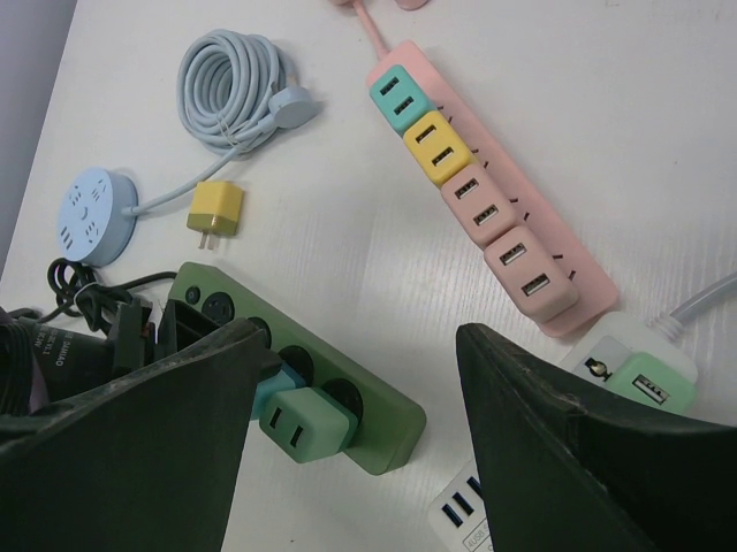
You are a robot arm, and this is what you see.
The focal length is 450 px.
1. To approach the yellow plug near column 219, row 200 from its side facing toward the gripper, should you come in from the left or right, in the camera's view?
Right
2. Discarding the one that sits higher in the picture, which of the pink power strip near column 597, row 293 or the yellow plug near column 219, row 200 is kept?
The pink power strip
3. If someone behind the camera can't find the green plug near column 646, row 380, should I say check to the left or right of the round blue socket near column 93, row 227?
Right
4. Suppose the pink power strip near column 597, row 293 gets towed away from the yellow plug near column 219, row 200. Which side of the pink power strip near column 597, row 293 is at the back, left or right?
Left
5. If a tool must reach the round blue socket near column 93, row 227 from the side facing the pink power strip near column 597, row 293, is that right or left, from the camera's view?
Right
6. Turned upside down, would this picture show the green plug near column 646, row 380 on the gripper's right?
No
